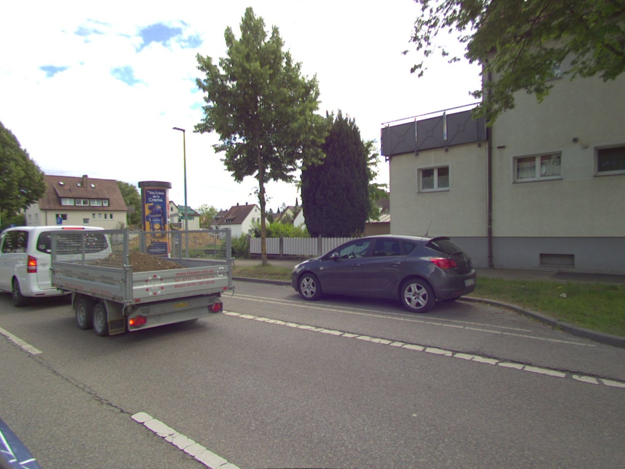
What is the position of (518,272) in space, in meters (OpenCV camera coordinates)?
(6.07, 1.09, 11.63)

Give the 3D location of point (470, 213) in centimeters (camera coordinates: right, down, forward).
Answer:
(525, -67, 1302)

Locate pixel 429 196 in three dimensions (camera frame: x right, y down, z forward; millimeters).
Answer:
(4140, -1322, 13914)

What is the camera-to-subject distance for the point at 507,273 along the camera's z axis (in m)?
11.5

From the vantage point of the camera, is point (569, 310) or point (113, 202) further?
point (113, 202)

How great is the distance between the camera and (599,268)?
10.9 metres

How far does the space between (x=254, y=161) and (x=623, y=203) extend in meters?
11.9

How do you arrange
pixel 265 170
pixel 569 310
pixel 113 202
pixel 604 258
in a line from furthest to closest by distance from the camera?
pixel 113 202 → pixel 265 170 → pixel 604 258 → pixel 569 310

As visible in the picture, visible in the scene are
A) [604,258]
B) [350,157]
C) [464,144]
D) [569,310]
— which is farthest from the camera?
[350,157]

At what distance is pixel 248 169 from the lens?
15932 mm

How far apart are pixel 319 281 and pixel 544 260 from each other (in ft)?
25.0

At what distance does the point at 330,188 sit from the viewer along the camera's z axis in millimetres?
16880

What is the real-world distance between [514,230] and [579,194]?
1923mm

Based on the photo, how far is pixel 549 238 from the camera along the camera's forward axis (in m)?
11.7

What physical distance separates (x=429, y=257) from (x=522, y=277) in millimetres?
4782

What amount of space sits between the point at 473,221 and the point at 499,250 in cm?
121

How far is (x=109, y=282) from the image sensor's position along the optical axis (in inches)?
219

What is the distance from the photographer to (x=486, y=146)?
12.7 metres

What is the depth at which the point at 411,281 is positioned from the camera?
7478mm

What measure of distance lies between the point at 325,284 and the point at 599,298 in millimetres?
5304

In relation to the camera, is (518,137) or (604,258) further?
(518,137)

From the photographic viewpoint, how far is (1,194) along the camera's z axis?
114 ft
